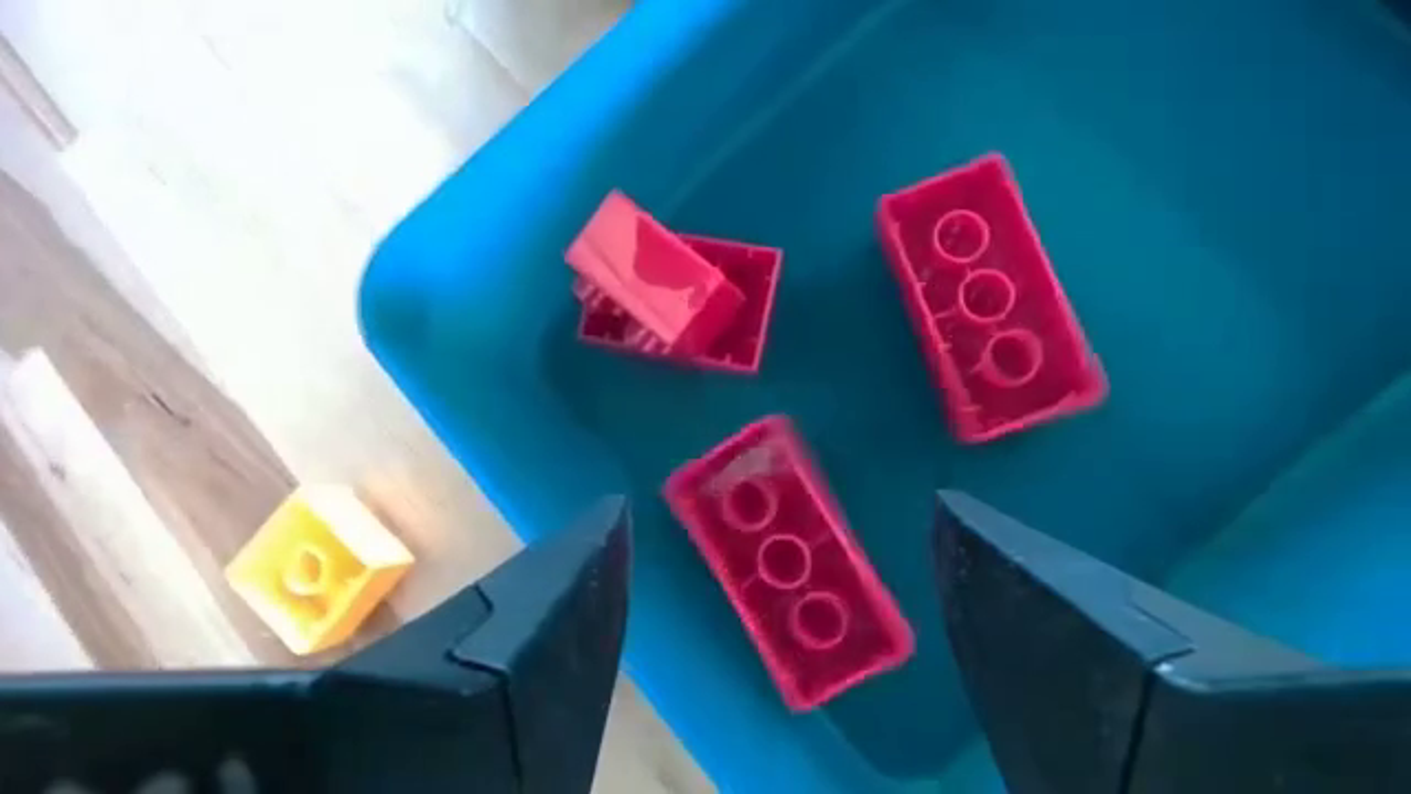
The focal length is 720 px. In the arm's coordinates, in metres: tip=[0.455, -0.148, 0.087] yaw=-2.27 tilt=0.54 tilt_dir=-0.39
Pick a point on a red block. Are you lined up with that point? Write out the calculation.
Red block: pixel (752, 503)
Going straight down, the gripper lands at: (810, 517)
Error right in the image ≈ -0.015 m
Error up in the image ≈ 0.003 m
Image right, in the arm's axes = (cos(yaw), sin(yaw)) = (cos(-2.27), sin(-2.27)) = (-0.644, -0.765)
Image up, in the arm's axes = (-sin(yaw), cos(yaw)) = (0.765, -0.644)
Move = error right × image right + error up × image up = -0.015 × (-0.644, -0.765) + 0.003 × (0.765, -0.644) = (0.012, 0.010) m
New position = tip + move = (0.455, -0.148) + (0.012, 0.010) = (0.467, -0.138) m
Distance to move = √(0.012² + 0.010²) = 0.016 m
Lined up (within 0.02 m)? 0.016 < 0.02, so yes
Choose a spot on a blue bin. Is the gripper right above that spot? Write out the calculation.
Blue bin: pixel (1198, 120)
Going straight down, the gripper lands at: (810, 517)
Error right in the image ≈ 0.108 m
Error up in the image ≈ 0.108 m
Image right, in the arm's axes = (cos(yaw), sin(yaw)) = (cos(-2.27), sin(-2.27)) = (-0.644, -0.765)
Image up, in the arm's axes = (-sin(yaw), cos(yaw)) = (0.765, -0.644)
Move = error right × image right + error up × image up = 0.108 × (-0.644, -0.765) + 0.108 × (0.765, -0.644) = (0.013, -0.152) m
New position = tip + move = (0.455, -0.148) + (0.013, -0.152) = (0.468, -0.300) m
Distance to move = √(0.013² + (-0.152)²) = 0.153 m
Lined up (within 0.02 m)? 0.153 ≥ 0.02, so no
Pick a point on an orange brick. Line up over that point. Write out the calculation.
Orange brick: pixel (320, 563)
Going straight down, the gripper lands at: (810, 517)
Error right in the image ≈ -0.132 m
Error up in the image ≈ -0.013 m
Image right, in the arm's axes = (cos(yaw), sin(yaw)) = (cos(-2.27), sin(-2.27)) = (-0.644, -0.765)
Image up, in the arm's axes = (-sin(yaw), cos(yaw)) = (0.765, -0.644)
Move = error right × image right + error up × image up = -0.132 × (-0.644, -0.765) + (-0.013) × (0.765, -0.644) = (0.075, 0.109) m
New position = tip + move = (0.455, -0.148) + (0.075, 0.109) = (0.530, -0.039) m
Distance to move = √(0.075² + 0.109²) = 0.132 m
Lined up before moving (within 0.02 m)? 0.132 ≥ 0.02, so no
